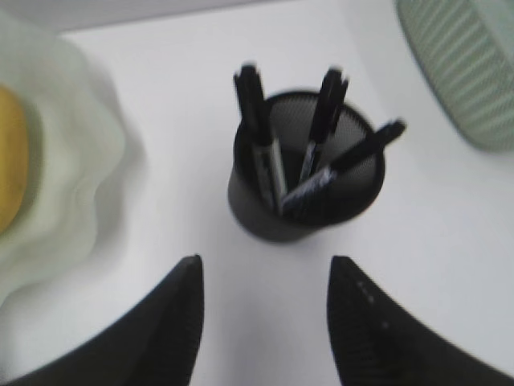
1. you're the gripper. is the yellow mango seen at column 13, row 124 less than 100 millimeters from your fingertips? Answer in JSON.
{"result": false}
2. From the fingertips, how far forward (along the gripper axis) is the pen seen at column 332, row 92 (mm)? Answer in JSON.
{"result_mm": 105}
3. Gripper-to-pen seen at column 332, row 92 alignment offset, please. (in mm) Answer in JSON. Use signs: + is right and up.
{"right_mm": 36, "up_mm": 41}
